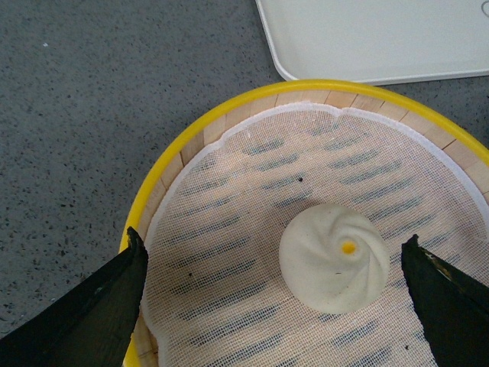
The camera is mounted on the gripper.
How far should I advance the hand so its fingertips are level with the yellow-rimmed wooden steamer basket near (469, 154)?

Roughly 0.086 meters

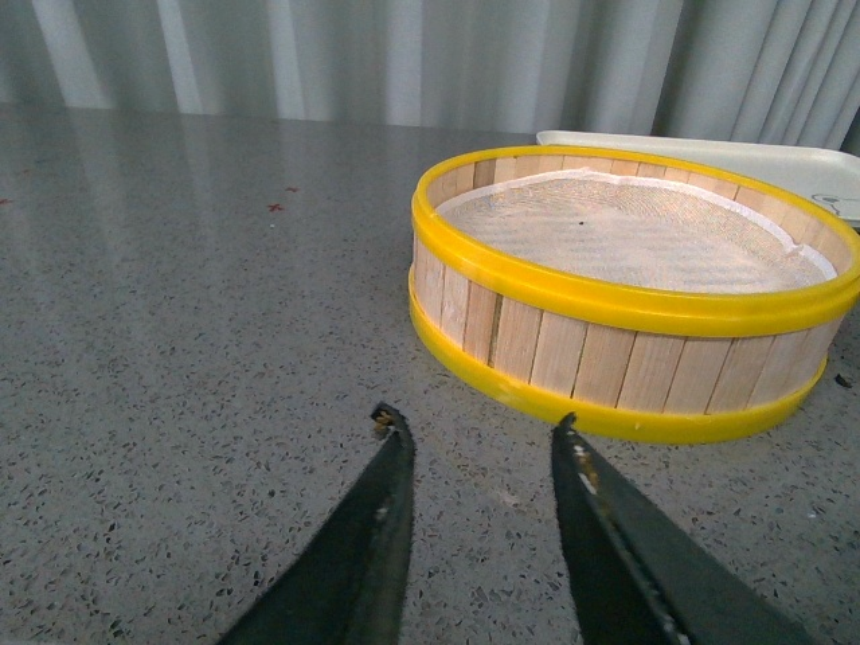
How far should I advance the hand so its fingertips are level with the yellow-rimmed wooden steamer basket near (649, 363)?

Roughly 0.088 meters

